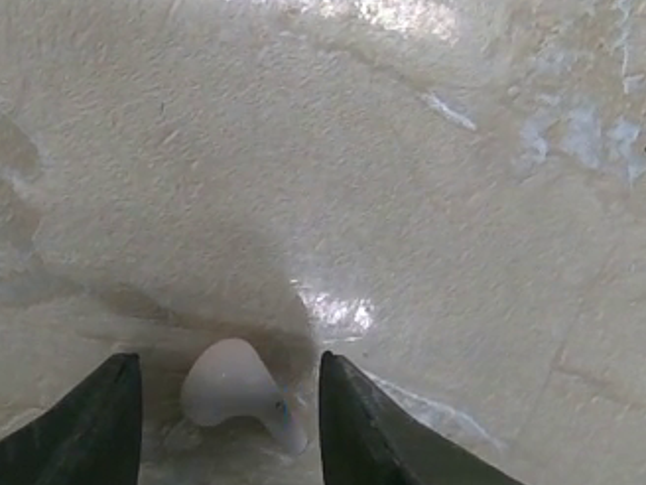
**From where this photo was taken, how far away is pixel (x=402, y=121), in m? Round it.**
That's 0.15 m.

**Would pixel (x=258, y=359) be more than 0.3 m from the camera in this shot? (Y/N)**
N.

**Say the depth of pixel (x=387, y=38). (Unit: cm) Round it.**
That's 15 cm.

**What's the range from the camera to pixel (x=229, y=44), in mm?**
I'd say 138 mm.

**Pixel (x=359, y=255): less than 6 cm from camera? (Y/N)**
N.

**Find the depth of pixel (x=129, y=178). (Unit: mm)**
Its depth is about 139 mm.

